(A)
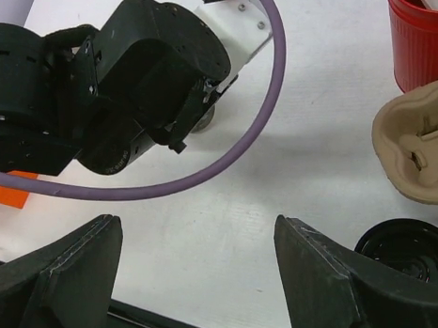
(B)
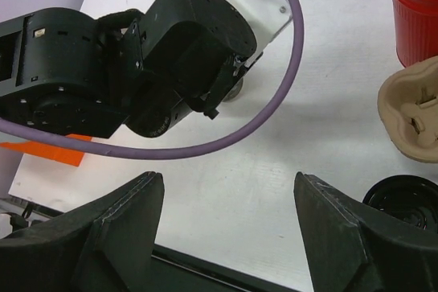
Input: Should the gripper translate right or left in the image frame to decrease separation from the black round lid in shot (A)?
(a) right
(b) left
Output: (a) right
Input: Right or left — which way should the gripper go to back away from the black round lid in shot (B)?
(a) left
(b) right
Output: (a) left
